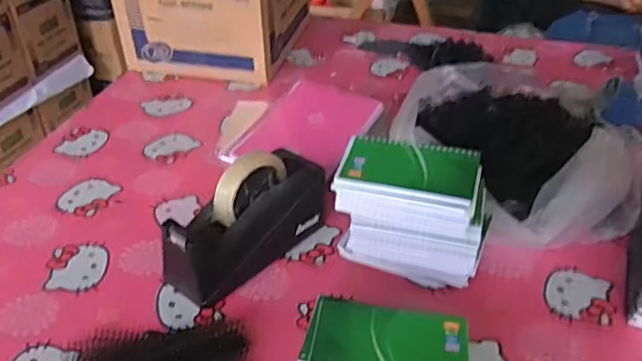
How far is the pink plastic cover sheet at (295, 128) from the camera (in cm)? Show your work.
Edge pixels: (220, 156), (383, 106)
Real size ≈ 25.9 cm
Size in the image = √((383 − 220)² + (156 − 106)²) = 170 px
Focal length ≈ 580 px
Depth = focal length × real size / size in the image = 580 × 25.9 / 170 = 88.4 cm
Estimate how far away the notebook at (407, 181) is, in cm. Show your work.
Edge pixels: (336, 173), (480, 181)
Real size ≈ 14.4 cm
Size in the image = √((480 − 336)² + (181 − 173)²) = 144 px
Depth = focal length × real size / size in the image = 580 × 14.4 / 144 = 58.0 cm
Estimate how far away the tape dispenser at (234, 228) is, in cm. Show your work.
Edge pixels: (166, 284), (315, 162)
Real size ≈ 21.7 cm
Size in the image = √((315 − 166)² + (284 − 162)²) = 193 px
Depth = focal length × real size / size in the image = 580 × 21.7 / 193 = 65.2 cm
